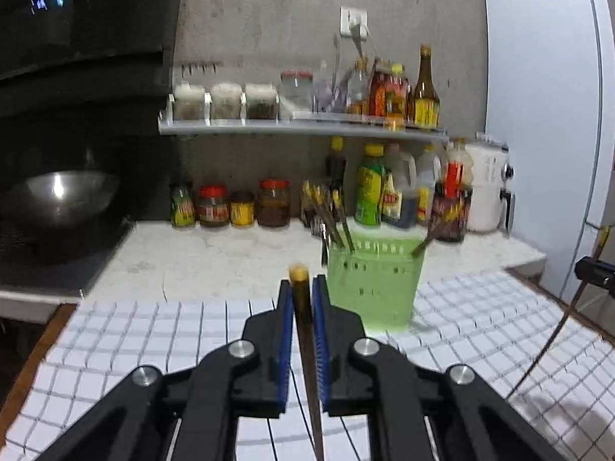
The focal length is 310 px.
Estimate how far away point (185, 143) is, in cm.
80.7
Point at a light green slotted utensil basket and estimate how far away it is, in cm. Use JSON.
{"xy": [374, 281], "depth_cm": 42.6}
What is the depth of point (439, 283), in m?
0.592
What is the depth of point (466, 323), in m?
0.447
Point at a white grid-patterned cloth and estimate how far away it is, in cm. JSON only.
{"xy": [491, 303], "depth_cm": 50.1}
